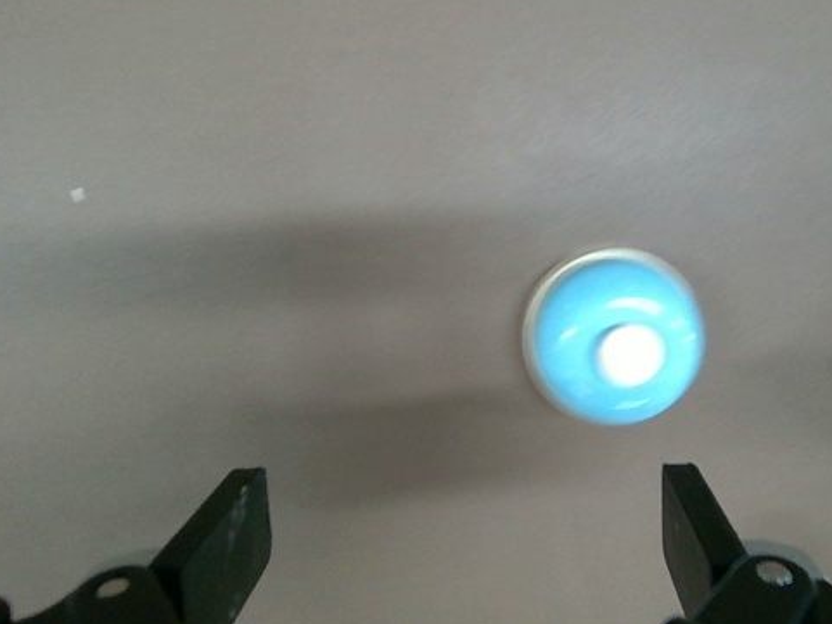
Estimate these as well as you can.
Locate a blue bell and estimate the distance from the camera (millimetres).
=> x=614, y=336, 213 millimetres
